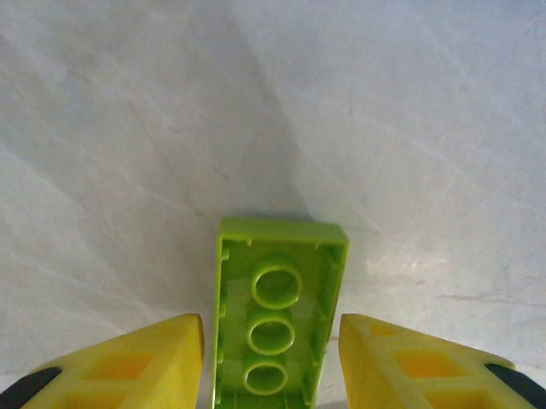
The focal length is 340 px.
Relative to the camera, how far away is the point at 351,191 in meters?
0.090

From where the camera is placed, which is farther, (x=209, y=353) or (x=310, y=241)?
(x=209, y=353)

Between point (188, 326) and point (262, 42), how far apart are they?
69 millimetres

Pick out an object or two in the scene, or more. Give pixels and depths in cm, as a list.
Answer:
- lime green brick [277, 316]: 8.8 cm
- bench [384, 128]: 8.4 cm

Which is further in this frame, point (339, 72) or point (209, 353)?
point (209, 353)

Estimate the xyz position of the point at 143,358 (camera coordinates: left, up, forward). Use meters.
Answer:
(0.026, -0.032, 0.070)

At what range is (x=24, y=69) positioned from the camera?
0.243ft

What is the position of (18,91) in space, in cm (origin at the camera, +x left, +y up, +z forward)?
(5.7, 2.6, 7.6)

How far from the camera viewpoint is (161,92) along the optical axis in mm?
78

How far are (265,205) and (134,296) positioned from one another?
48mm

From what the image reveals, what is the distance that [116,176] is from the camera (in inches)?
3.32

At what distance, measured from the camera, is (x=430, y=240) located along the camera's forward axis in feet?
0.318

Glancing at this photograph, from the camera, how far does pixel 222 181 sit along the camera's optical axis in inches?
3.41

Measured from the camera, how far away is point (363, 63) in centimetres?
7.8

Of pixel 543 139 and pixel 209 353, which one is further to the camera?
pixel 209 353

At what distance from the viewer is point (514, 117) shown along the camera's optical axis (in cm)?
8.4

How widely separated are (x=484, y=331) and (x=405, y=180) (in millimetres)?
65
